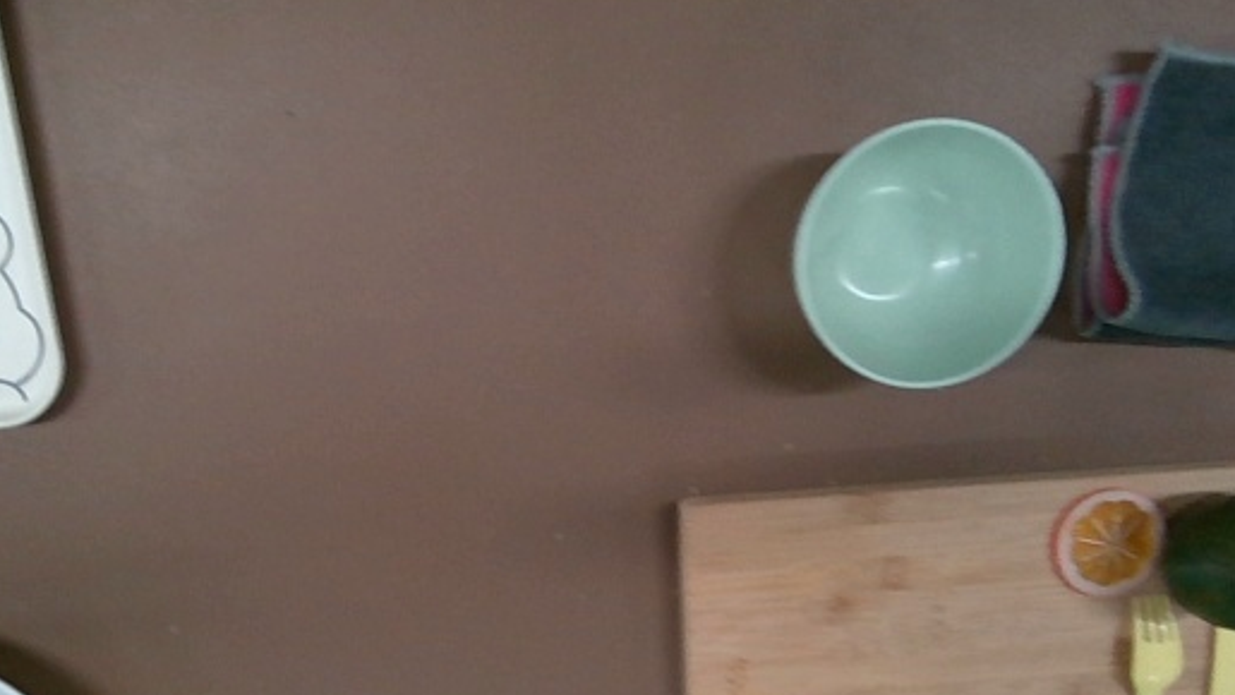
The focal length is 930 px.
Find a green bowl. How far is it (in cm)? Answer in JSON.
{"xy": [929, 248], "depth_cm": 45.2}
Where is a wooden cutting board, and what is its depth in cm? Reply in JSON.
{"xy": [938, 686], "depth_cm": 49.9}
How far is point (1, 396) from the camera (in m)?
0.48
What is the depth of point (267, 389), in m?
0.48
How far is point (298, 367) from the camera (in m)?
0.48
